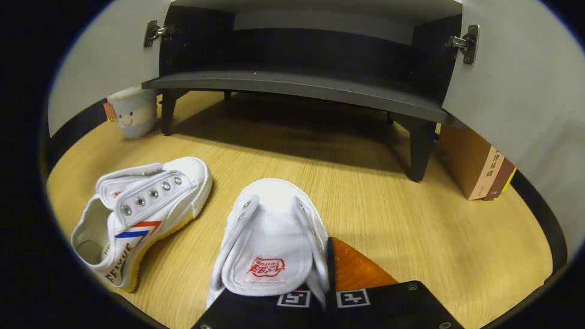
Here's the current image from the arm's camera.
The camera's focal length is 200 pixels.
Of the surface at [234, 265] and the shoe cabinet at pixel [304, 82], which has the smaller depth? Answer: surface at [234, 265]
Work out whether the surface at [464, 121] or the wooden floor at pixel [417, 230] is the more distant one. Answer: wooden floor at pixel [417, 230]
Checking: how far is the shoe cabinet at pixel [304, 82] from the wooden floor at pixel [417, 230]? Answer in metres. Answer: 0.253
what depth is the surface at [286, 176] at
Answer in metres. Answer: 0.276
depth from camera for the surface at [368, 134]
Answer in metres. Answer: 0.402
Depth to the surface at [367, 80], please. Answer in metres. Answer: 0.280
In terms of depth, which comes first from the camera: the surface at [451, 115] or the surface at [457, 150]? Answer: surface at [451, 115]
